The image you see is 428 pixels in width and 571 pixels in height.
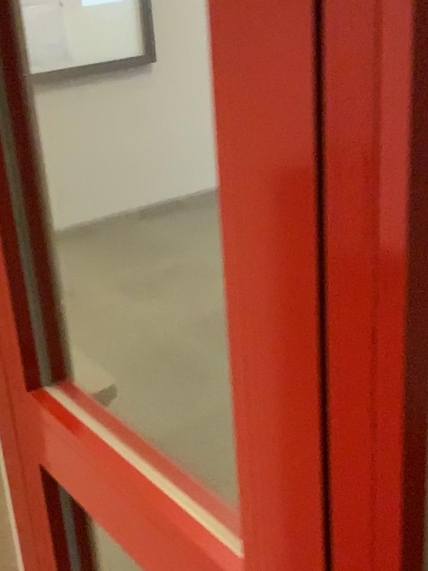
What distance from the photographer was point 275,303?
497 millimetres

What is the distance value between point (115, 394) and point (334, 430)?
969mm

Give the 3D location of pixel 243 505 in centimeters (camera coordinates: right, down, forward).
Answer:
(2, 15, 61)

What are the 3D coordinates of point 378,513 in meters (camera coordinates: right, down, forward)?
(0.09, 0.13, 0.50)

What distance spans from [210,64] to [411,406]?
0.72 feet

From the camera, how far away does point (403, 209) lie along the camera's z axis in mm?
439

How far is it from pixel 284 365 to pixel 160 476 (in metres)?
0.32

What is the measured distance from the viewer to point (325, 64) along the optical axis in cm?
41

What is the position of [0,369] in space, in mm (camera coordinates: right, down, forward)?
(-252, 99, 1024)

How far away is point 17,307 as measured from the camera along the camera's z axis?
95cm

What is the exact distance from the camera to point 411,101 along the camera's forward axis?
417mm

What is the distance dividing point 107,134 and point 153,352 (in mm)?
366

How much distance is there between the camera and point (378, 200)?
0.44 metres

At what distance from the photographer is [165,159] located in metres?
1.33

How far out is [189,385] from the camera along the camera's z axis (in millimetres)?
1466

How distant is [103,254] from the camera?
1329 millimetres
